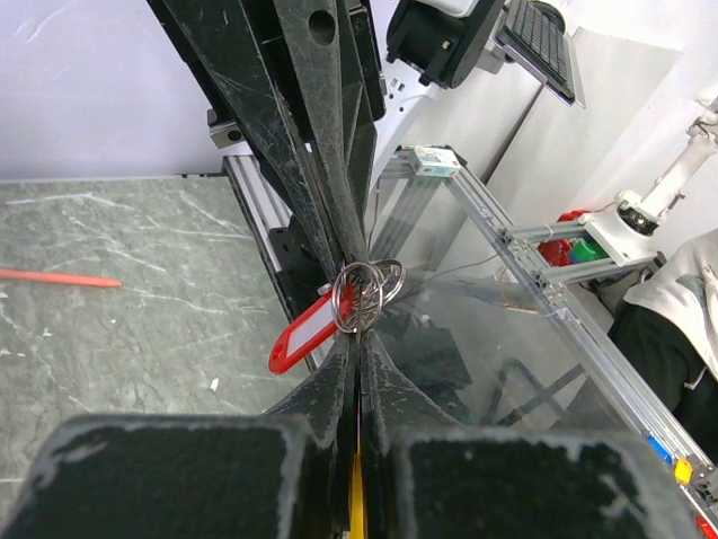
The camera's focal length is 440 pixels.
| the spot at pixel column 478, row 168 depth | 1446 millimetres |
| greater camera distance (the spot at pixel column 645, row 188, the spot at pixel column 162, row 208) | The spot at pixel column 645, row 188 |
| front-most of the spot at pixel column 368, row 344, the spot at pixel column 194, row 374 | The spot at pixel column 368, row 344 |
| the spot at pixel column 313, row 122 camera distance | 137 millimetres |
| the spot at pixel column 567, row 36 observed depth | 853 millimetres |
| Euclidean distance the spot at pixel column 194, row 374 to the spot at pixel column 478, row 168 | 1185 millimetres |
